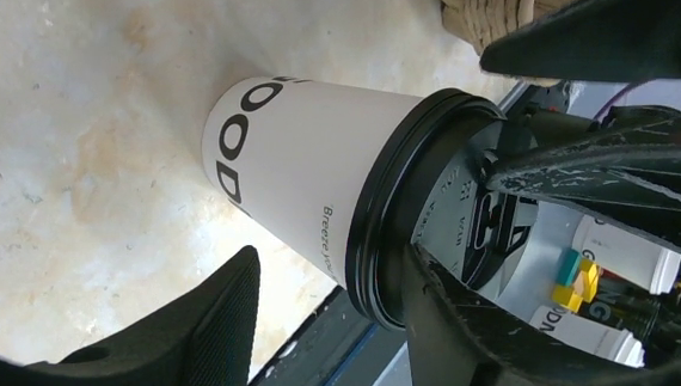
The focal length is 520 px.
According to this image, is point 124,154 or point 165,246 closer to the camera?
point 124,154

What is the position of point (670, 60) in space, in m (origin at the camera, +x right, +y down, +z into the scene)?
(0.115, -0.046, 0.181)

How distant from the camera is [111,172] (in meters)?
0.202

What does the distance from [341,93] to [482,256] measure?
8.0 centimetres

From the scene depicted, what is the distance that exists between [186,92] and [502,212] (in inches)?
5.35

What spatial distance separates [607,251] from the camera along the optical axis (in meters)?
0.712

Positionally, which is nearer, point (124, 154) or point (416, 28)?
point (124, 154)

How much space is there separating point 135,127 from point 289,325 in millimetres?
168

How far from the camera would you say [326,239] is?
16.5 centimetres

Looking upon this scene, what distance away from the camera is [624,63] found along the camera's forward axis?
18.3 centimetres

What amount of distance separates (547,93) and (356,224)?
0.393m

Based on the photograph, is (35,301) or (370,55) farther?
(370,55)

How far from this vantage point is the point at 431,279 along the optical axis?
0.113m

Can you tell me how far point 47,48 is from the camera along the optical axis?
6.69 inches

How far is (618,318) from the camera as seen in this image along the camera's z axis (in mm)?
841

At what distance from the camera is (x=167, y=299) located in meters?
0.243

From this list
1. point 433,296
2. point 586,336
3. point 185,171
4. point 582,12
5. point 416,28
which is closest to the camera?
point 433,296

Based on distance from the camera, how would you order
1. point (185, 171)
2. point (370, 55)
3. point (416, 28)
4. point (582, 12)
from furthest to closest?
point (416, 28)
point (370, 55)
point (185, 171)
point (582, 12)

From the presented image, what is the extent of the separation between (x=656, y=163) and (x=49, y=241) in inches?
8.13

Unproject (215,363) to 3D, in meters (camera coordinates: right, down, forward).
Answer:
(-0.022, 0.030, 0.090)

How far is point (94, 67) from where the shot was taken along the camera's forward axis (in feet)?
0.602

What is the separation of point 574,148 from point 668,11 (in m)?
0.058

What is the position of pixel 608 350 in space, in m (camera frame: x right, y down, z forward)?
(0.330, 0.194, 0.640)
